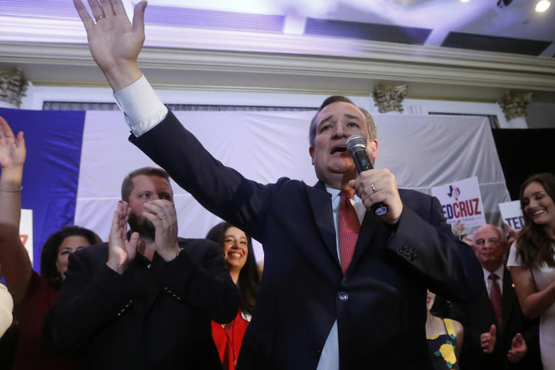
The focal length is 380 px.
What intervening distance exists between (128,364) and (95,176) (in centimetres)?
350

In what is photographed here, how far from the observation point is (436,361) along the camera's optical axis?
1.70 meters

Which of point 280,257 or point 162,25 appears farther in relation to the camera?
point 162,25

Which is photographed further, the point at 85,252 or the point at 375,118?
the point at 375,118

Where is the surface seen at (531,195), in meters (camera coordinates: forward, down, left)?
(2.08, 0.06, -1.50)

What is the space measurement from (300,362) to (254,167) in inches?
152

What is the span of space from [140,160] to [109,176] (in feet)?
1.18

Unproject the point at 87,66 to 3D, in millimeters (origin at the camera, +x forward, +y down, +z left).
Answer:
(5193, -1424, 2296)

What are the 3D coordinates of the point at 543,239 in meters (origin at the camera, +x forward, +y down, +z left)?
(1.93, 0.30, -1.48)

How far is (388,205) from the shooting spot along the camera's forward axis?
2.68 feet

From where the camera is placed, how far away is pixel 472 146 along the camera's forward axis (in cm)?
508

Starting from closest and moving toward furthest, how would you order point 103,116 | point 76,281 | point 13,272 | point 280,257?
1. point 280,257
2. point 76,281
3. point 13,272
4. point 103,116

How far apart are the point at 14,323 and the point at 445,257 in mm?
1913

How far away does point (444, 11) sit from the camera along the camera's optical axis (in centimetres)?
485

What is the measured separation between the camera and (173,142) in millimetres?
908

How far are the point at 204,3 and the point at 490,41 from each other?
155 inches

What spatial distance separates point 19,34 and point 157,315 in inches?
195

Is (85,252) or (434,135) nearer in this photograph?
(85,252)

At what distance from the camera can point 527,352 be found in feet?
6.31

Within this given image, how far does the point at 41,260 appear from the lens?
7.01ft

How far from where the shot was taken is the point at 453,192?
418 cm

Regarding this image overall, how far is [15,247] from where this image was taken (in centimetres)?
188

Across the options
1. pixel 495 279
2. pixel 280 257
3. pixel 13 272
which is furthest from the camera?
pixel 495 279
